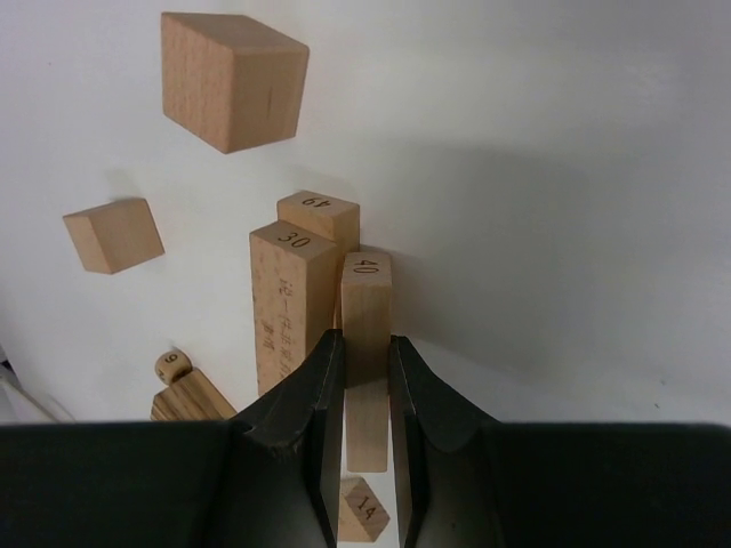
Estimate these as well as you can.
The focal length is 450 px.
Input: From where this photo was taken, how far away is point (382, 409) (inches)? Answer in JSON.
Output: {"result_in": 5.6}
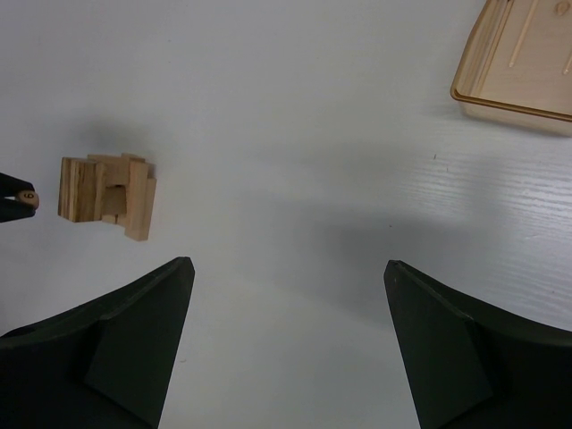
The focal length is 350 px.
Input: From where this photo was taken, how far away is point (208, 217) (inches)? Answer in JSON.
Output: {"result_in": 14.6}
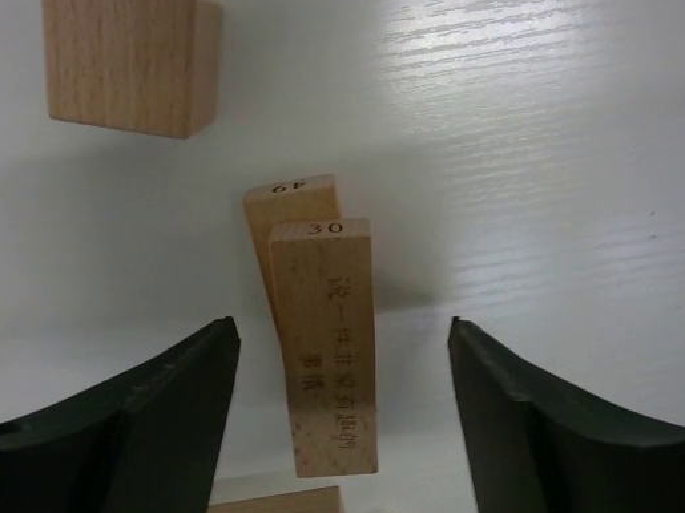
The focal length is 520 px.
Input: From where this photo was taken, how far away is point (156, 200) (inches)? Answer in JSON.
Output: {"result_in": 5.9}
